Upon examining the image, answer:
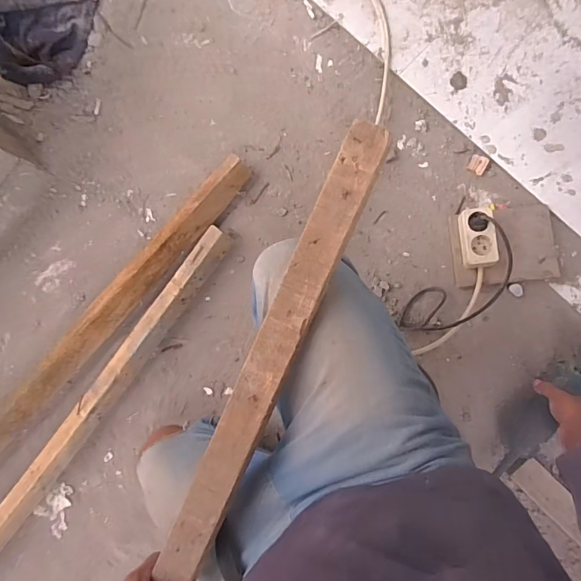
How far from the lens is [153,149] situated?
36.15 inches

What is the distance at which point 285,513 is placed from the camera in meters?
0.52

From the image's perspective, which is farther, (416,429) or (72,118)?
(72,118)

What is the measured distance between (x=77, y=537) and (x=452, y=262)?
94.1 centimetres

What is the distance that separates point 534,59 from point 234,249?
2.311 feet

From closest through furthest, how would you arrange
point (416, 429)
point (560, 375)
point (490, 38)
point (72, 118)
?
point (416, 429) → point (560, 375) → point (490, 38) → point (72, 118)

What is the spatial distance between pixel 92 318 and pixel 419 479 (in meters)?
0.67

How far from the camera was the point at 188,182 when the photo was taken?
35.72 inches

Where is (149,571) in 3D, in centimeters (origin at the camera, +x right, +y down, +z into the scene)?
(-17.7, 35.8, 54.1)

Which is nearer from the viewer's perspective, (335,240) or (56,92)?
(335,240)

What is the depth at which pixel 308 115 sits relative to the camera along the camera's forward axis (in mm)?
886

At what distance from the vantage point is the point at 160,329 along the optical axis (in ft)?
2.78

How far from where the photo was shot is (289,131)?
34.88 inches

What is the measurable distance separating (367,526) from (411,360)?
0.22m

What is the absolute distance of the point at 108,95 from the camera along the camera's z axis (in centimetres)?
95.4

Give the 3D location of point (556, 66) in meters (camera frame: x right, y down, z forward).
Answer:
(0.521, -0.438, 0.791)

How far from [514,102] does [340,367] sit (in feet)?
2.20

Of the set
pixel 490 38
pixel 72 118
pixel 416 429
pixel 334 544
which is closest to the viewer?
pixel 334 544

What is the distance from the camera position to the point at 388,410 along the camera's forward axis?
47.3cm

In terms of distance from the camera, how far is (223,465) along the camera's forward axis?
1.706ft

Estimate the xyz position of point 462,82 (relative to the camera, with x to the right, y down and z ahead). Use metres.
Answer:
(0.342, -0.412, 0.816)

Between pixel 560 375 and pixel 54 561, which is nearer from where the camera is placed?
pixel 560 375

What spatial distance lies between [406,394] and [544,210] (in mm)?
520
